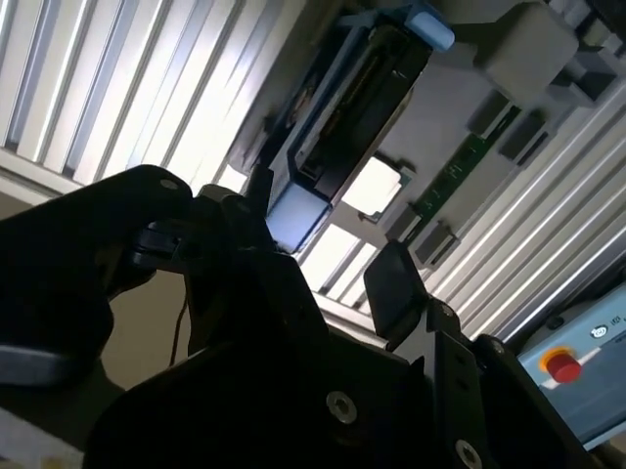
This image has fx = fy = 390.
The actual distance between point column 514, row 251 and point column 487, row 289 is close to 4.8 cm.
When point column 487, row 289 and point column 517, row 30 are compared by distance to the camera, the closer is point column 517, row 30.
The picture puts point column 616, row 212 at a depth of 36.4 cm.
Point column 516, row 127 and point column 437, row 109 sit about 6.8 cm from each other.
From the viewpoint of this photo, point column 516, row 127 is 30.6 cm away.
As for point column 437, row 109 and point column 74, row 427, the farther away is point column 437, row 109.
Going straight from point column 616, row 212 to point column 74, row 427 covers 45.0 cm.
